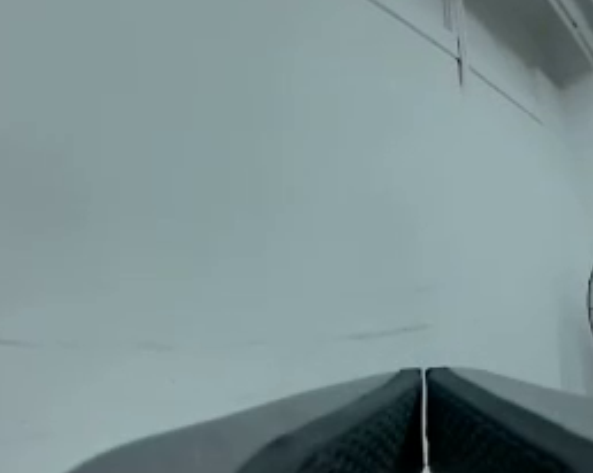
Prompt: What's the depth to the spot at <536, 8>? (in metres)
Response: 1.891 metres, roughly.

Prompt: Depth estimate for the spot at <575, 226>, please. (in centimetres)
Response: I'd estimate 162.5 centimetres.

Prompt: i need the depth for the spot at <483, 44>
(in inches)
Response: Roughly 54.8 inches.

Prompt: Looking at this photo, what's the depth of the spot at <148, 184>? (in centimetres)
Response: 69.1 centimetres from the camera.

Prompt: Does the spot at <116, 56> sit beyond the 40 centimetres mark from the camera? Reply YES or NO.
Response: YES

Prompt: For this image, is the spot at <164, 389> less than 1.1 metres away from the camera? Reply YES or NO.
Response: YES

